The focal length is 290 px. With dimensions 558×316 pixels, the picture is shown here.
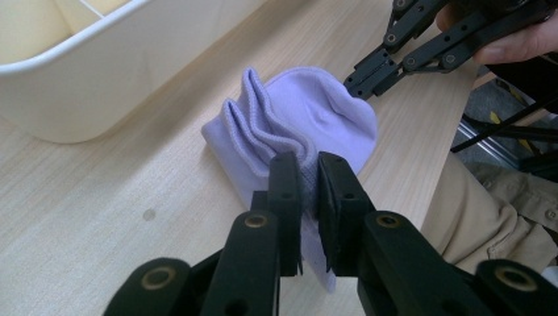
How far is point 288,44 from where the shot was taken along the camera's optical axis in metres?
0.22

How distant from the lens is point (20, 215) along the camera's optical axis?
0.449 feet

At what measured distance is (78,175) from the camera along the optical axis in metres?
0.15

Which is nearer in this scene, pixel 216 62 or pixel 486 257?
pixel 216 62

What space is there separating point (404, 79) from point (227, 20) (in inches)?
6.20

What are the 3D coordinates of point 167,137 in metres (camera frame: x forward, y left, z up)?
(0.170, 0.066, 0.012)

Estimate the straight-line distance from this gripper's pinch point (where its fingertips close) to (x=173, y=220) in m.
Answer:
0.09

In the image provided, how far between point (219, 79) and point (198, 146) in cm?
5.0

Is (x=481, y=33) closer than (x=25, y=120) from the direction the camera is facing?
No

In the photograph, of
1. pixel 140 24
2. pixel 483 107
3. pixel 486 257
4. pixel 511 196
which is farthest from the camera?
pixel 483 107

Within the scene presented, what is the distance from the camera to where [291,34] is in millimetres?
224

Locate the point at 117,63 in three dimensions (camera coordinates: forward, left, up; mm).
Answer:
(121, 69, 40)

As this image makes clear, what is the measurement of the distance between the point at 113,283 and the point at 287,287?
9.0cm

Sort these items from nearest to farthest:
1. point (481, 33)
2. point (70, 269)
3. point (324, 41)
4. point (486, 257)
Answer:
point (70, 269) < point (481, 33) < point (324, 41) < point (486, 257)

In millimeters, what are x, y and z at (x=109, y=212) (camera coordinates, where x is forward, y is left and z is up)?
(148, 89, -28)

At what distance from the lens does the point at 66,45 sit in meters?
0.09

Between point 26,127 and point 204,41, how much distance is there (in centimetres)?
10.3

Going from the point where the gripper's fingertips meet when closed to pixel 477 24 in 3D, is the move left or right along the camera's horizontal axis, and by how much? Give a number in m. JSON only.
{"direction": "right", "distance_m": 0.106}

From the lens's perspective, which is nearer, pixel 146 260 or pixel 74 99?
pixel 74 99

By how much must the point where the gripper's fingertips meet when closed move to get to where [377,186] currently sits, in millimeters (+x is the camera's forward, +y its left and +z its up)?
(90, -60, -12)

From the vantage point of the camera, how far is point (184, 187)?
6.45 inches

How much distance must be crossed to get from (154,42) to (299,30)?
0.13 m

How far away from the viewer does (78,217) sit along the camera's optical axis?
0.471 ft

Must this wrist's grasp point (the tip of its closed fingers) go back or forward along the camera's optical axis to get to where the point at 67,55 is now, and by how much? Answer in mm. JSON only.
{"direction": "back", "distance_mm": 19}

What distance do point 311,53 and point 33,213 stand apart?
0.20 m

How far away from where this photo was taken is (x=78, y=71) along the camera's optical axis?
105mm

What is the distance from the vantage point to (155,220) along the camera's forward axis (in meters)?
0.15
